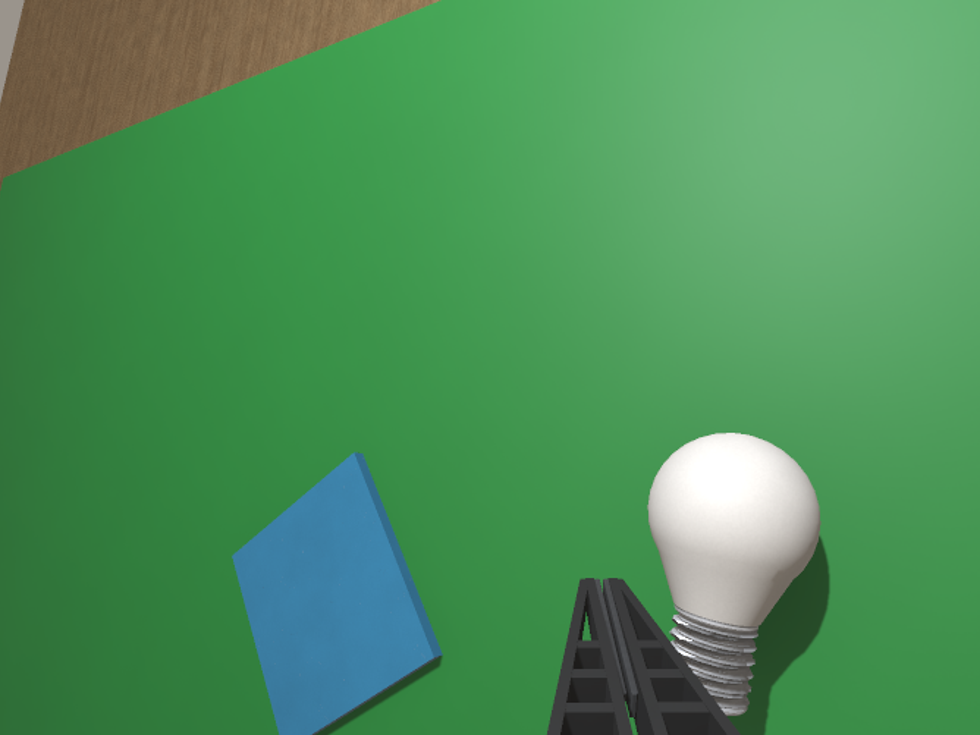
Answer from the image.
Along the gripper's forward direction, how far do the fingertips have left to the bulb at (729, 550)? In inches, please. No need to be exact.
Answer: 1 inch in the pointing direction.
Lateral offset, tool tip to the surface at (798, 732)? In inches, please. No need to be exact.
Answer: 3 inches to the right or so.
How far must the end effector move forward until its tips are level with the surface at (681, 468)? In inches, please. No need to be exact.
Answer: About 2 inches, forward only.
hmm, the bulb at (729, 550)... left of my hand or right?
Answer: Right.
Let me know the depth of the tile at (332, 605). In inches, please. No need to be exact.
Answer: Close to 11 inches.
What planar move lines the claw up with the tile at (332, 605), no forward motion? In inches, please. No need to be exact.
Answer: 4 inches to the left and 4 inches down, then it's aligned.
